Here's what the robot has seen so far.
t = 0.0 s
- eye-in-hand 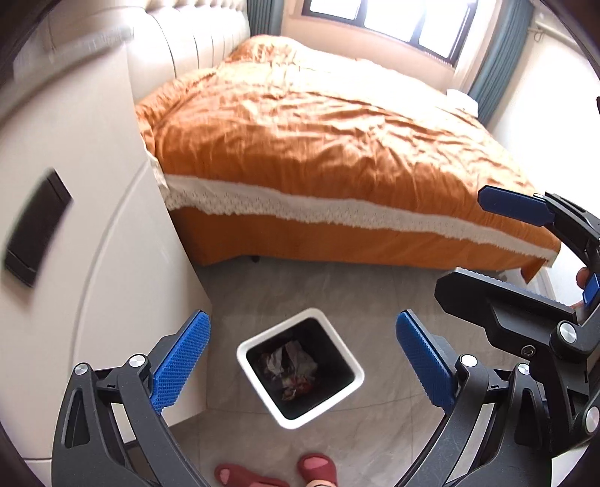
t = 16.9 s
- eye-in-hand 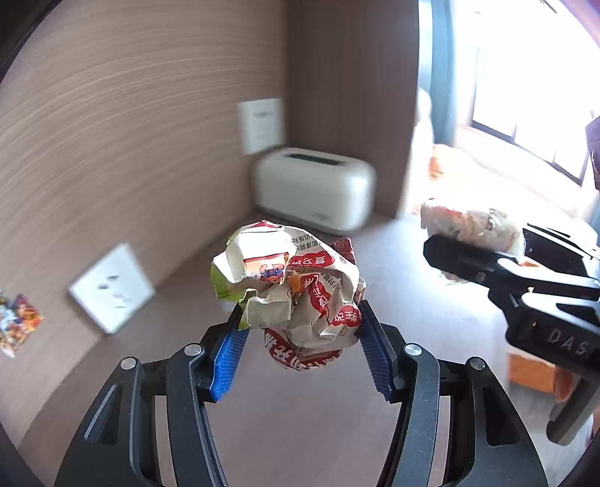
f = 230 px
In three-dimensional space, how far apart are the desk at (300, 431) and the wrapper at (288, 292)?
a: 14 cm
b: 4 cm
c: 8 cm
a
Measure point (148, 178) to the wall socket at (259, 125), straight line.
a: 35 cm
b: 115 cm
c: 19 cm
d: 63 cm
c
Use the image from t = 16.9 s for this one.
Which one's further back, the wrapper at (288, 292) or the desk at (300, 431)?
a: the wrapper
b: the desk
b
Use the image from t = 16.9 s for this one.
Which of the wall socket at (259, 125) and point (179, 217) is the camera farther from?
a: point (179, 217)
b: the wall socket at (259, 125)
b
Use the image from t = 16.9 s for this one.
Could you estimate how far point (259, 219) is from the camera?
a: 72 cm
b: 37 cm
b
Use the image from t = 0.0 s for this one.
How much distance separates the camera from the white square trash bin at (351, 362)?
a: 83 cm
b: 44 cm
b
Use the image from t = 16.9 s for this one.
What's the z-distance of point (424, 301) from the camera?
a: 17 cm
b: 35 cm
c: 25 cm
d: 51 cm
c
